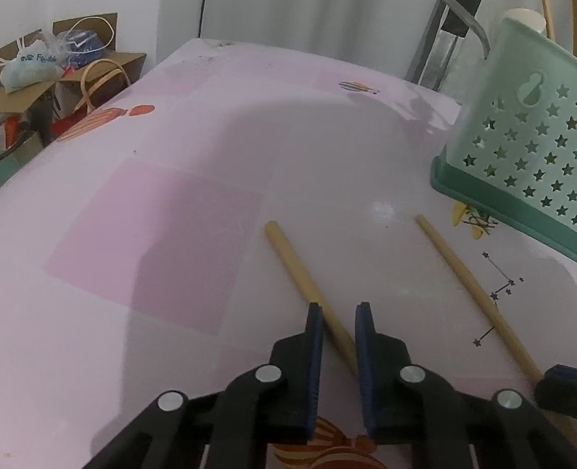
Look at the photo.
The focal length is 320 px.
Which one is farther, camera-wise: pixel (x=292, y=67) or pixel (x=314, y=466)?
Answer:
Pixel (x=292, y=67).
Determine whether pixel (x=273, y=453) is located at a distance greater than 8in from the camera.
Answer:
Nope.
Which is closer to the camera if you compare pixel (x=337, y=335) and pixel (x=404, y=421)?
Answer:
Pixel (x=404, y=421).
